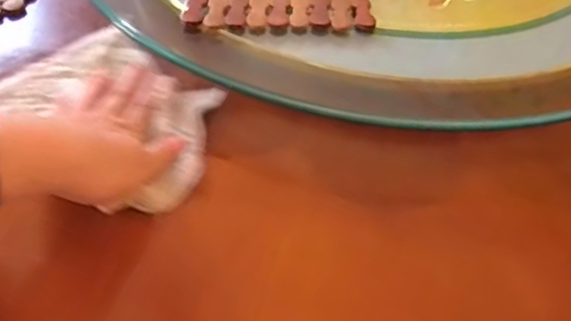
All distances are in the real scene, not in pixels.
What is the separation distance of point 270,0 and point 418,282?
0.253 metres

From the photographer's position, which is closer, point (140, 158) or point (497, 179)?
point (140, 158)

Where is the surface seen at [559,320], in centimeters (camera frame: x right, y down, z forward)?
(17.0, 9.8, 39.2)

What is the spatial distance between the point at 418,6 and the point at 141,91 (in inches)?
9.63

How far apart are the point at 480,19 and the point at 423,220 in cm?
19.4

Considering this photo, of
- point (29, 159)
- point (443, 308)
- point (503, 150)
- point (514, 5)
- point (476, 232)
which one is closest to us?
point (29, 159)

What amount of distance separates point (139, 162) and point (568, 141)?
0.329m

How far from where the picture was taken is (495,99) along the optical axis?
1.545 ft

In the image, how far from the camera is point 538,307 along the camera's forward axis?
39.9cm

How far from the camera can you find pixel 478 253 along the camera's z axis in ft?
1.406

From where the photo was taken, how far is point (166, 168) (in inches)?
17.53

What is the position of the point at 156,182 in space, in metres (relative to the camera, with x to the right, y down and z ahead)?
(-0.087, 0.014, 0.440)

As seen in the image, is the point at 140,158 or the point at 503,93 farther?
the point at 503,93

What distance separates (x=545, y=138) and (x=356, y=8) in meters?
0.185

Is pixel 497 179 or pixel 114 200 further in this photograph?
pixel 497 179

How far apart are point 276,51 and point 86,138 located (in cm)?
18.3

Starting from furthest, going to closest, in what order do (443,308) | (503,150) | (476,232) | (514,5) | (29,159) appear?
(514,5), (503,150), (476,232), (443,308), (29,159)

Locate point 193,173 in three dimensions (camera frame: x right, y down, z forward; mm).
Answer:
(-64, 8, 449)

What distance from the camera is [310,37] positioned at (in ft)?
1.654

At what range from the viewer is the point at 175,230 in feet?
1.413

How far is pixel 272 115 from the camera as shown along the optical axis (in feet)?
1.632

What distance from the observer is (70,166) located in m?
0.368

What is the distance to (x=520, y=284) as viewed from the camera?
41.2 centimetres
